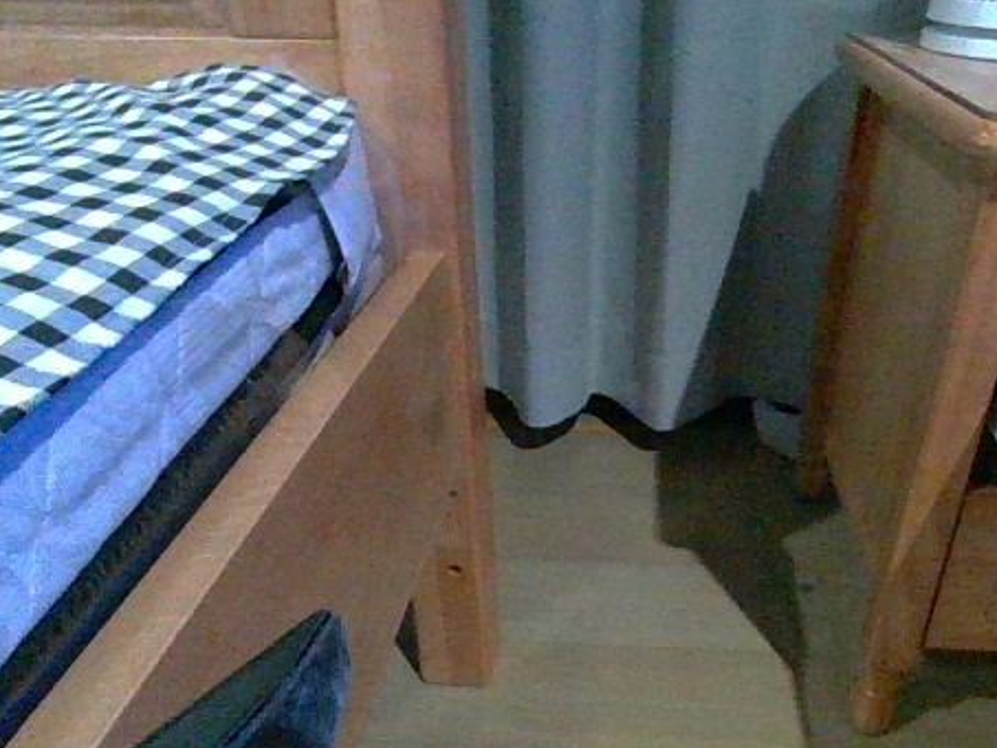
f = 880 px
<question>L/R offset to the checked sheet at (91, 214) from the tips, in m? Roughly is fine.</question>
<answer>For the checked sheet at (91, 214): 0.19 m to the left.</answer>
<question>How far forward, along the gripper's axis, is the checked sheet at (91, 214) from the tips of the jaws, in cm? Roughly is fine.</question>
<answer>I'd say 23 cm.</answer>
